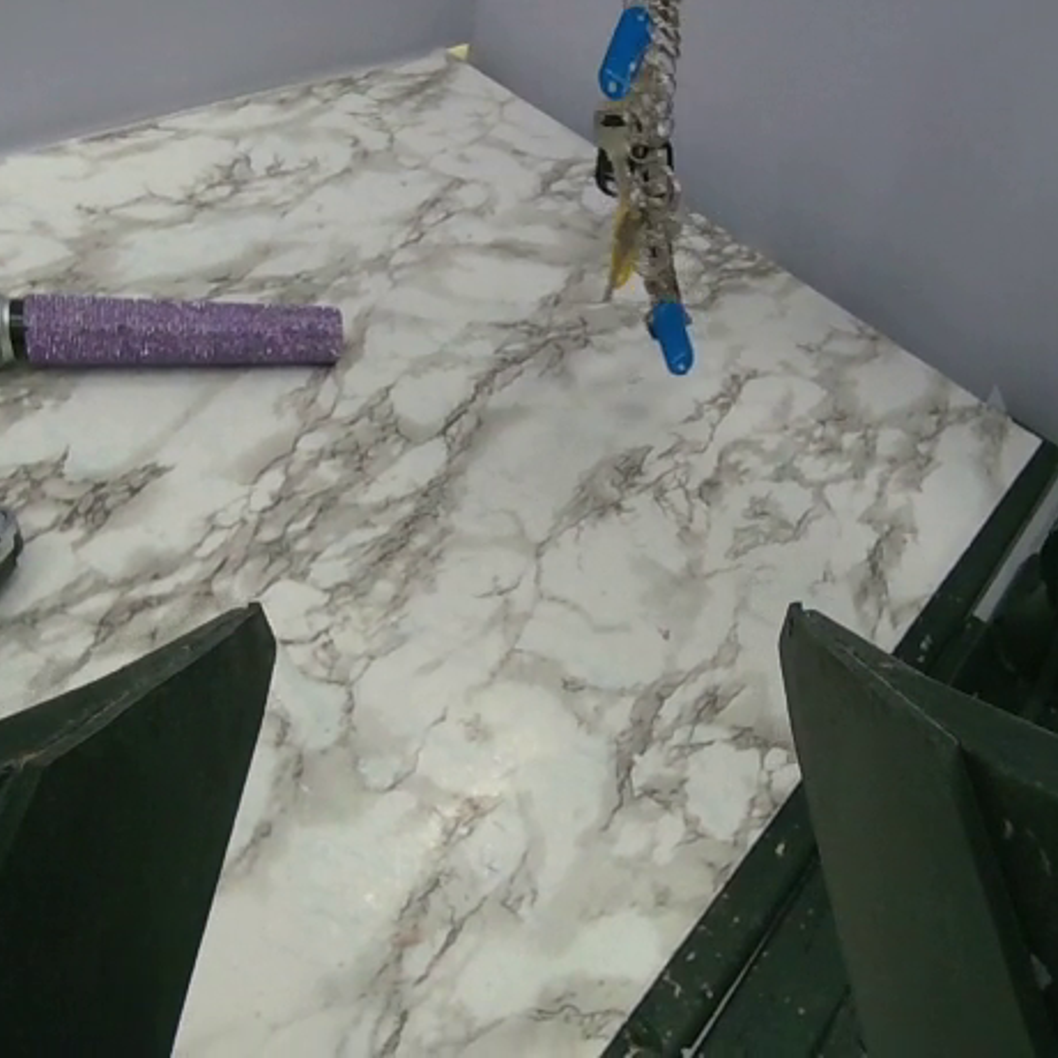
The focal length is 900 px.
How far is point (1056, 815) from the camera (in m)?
0.069
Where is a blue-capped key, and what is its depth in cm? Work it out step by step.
Location: (635, 24)
Edge pixels: (609, 98), (643, 8)
Span in the image = √((643 − 609)² + (98 − 8)²) = 96 px
True span ≈ 4.5 cm
Depth = focal length × true span / span in the image = 900 × 4.5 / 96 = 42.2 cm
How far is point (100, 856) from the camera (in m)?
0.095
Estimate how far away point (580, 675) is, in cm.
49.5
